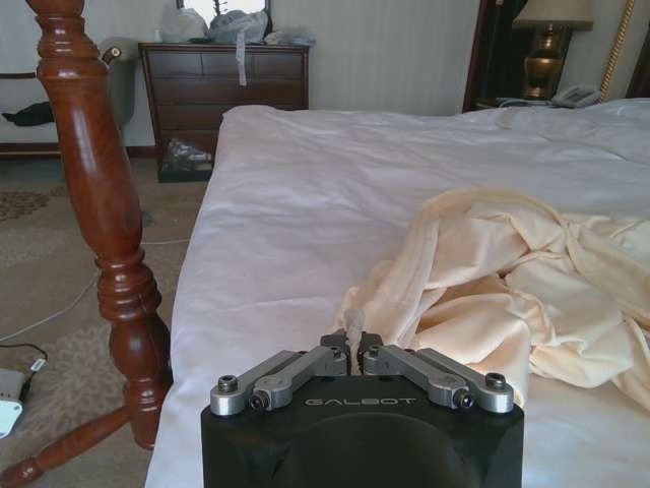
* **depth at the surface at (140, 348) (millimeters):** 716
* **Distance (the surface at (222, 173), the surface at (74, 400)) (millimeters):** 755
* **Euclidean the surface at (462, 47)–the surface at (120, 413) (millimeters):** 3916
